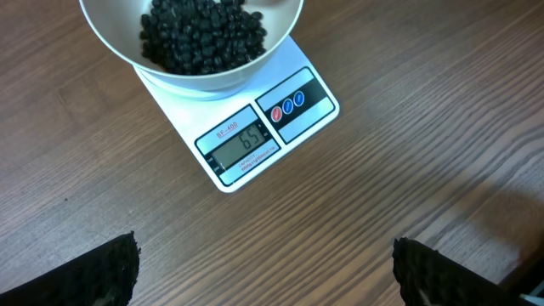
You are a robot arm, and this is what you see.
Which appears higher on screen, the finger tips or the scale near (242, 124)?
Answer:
The scale near (242, 124).
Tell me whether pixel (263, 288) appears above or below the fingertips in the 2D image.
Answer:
Below.
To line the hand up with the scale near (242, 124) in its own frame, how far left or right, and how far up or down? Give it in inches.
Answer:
1.2 in to the left; 0.9 in down.
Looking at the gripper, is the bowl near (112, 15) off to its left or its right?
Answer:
Left.
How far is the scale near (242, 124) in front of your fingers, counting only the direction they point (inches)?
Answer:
Approximately 7.4 in.
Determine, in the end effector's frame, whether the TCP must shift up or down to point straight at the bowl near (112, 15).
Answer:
Up.
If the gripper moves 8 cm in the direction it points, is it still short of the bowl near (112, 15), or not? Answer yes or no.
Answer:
Yes.
